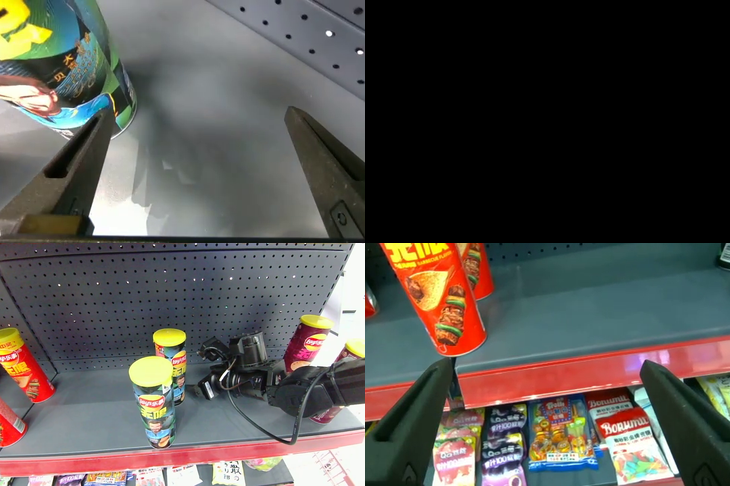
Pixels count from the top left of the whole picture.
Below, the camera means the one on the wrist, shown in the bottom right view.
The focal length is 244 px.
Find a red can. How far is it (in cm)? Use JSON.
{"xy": [444, 291], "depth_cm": 22.5}
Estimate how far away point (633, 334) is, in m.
0.261
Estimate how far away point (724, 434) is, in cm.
8.1
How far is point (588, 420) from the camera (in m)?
0.629
